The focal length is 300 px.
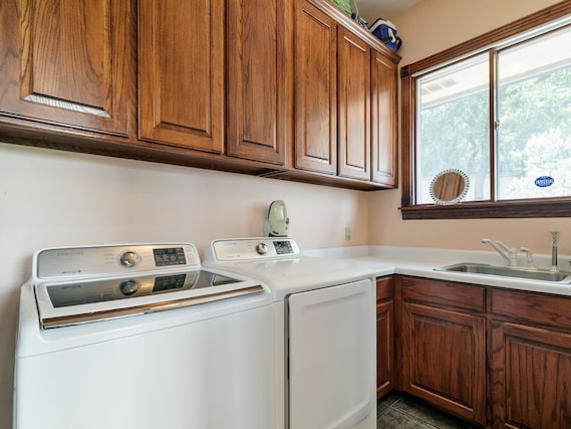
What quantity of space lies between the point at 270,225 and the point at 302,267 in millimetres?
564

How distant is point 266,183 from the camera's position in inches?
76.0

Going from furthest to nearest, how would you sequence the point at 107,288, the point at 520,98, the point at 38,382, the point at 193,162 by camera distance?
the point at 520,98, the point at 193,162, the point at 107,288, the point at 38,382

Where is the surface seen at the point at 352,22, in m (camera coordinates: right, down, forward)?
(0.45, -1.28, 1.98)

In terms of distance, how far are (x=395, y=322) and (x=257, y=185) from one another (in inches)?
48.2

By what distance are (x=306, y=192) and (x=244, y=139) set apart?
79 cm

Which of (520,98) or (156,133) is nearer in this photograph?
(156,133)

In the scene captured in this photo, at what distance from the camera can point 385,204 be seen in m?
2.52

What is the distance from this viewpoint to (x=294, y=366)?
1062 mm

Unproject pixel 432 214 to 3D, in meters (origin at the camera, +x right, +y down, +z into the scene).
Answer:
(1.11, 0.00, 2.22)

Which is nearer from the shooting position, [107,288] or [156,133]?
[107,288]

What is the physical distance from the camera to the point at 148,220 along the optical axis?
1.48m

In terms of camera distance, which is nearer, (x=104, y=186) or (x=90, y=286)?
(x=90, y=286)

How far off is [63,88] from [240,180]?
3.07 feet

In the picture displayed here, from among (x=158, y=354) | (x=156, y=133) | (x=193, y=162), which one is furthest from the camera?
(x=193, y=162)

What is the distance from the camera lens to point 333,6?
1865mm

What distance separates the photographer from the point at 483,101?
206 cm

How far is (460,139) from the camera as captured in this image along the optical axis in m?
2.16

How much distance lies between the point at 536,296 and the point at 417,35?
2056 millimetres

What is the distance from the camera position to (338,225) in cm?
237

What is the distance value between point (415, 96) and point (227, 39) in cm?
164

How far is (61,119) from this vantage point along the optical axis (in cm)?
105

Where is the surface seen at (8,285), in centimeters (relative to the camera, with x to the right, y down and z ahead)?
(-104, 27, 116)
